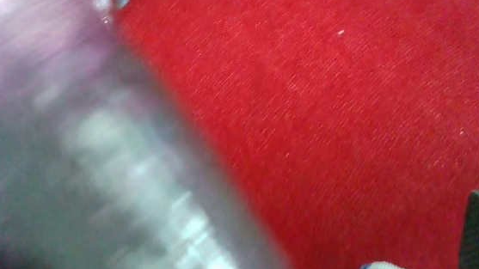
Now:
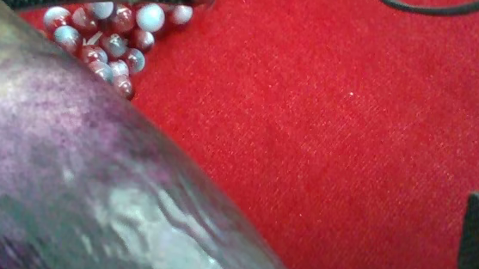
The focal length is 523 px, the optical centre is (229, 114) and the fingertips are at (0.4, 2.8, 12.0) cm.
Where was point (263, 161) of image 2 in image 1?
[250, 101]
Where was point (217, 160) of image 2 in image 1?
[202, 100]
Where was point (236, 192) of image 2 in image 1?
[223, 132]
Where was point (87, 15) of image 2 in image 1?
out of view
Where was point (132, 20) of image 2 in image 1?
out of view
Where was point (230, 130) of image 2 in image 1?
[216, 70]
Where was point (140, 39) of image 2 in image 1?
out of view
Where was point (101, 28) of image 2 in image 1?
out of view
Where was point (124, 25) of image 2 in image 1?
out of view
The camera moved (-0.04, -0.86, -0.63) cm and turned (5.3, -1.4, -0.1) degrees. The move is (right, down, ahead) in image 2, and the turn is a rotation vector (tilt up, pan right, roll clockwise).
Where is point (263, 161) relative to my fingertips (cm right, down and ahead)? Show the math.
Same point in image 1: (250, 101)
Lens distortion: small, but the point shifts too little to triangulate reliably
Depth by eye ≈ 36.6 cm
Right of the camera = (x - centre x) * depth / focal length = (263 - 229) * 36.6 / 523 = 2.4 cm
Down from the camera = (y - centre y) * depth / focal length = (161 - 114) * 36.6 / 523 = 3.3 cm
Offset = (right, down, depth) - fingertips = (2.4, 3.3, 36.6) - (0.4, 2.8, 12.0) = (2.0, 0.5, 24.6) cm
Is that point where the fingertips would close? no
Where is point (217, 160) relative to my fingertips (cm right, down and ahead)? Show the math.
Same point in image 1: (202, 100)
Lens distortion: small, but the point shifts too little to triangulate reliably
Depth by eye ≈ 36.2 cm
Right of the camera = (x - centre x) * depth / focal length = (217 - 229) * 36.2 / 523 = -0.8 cm
Down from the camera = (y - centre y) * depth / focal length = (160 - 114) * 36.2 / 523 = 3.2 cm
Offset = (right, down, depth) - fingertips = (-0.8, 3.2, 36.2) - (0.4, 2.8, 12.0) = (-1.2, 0.4, 24.2) cm
Is that point where the fingertips would close? no
